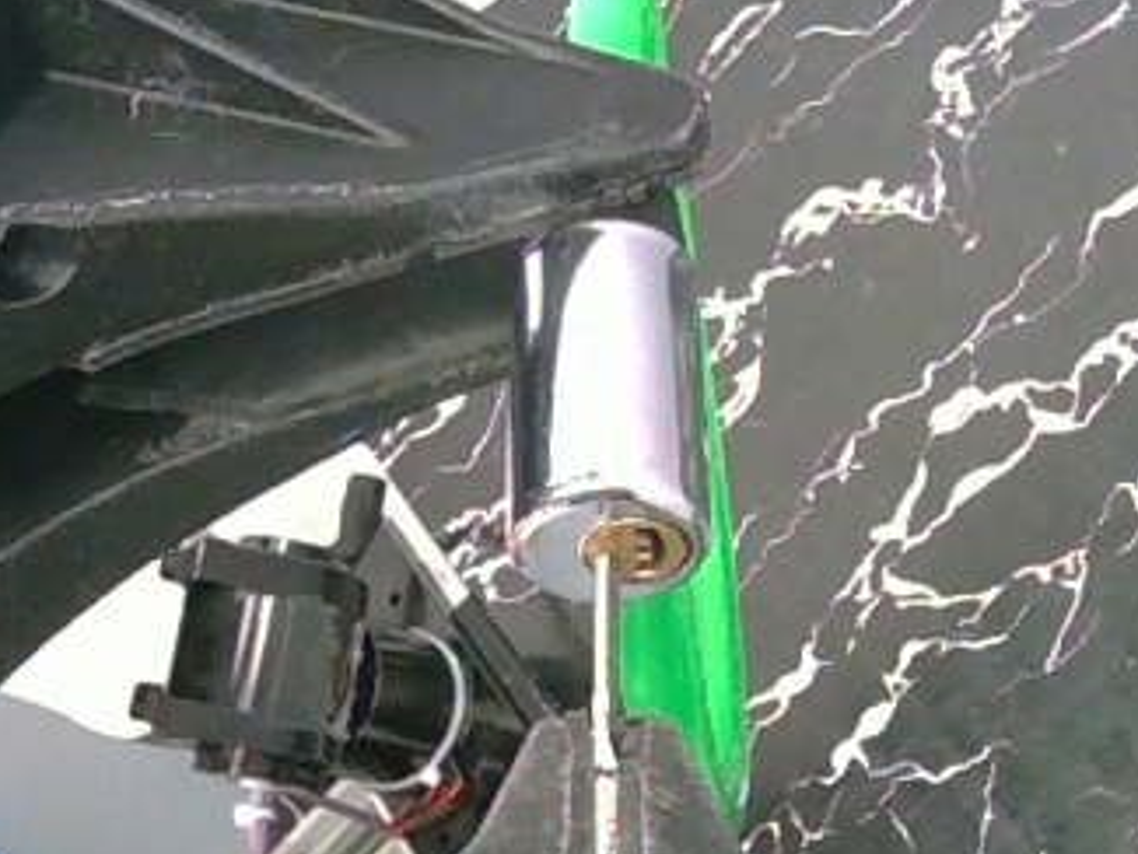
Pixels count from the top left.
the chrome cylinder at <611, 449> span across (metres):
0.020
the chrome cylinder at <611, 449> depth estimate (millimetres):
154
